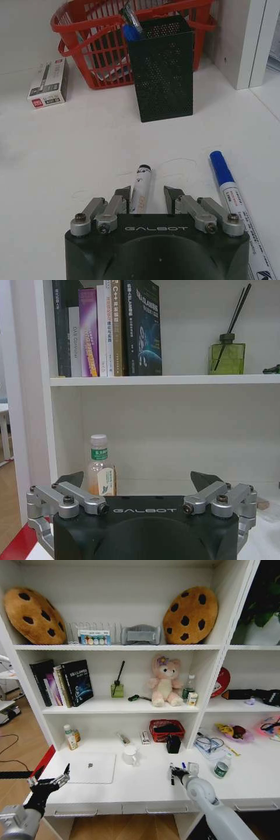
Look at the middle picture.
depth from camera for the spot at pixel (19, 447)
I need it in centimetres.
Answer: Around 78.2 cm.
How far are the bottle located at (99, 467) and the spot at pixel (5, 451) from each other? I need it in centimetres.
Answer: Around 308.7 cm.
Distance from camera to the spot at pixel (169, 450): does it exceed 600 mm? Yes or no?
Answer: Yes.
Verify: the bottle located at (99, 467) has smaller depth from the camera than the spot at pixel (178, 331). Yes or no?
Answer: Yes.
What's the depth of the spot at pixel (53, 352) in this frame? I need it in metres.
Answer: Around 0.521 m.
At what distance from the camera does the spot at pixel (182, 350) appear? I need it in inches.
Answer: Around 27.7 in.
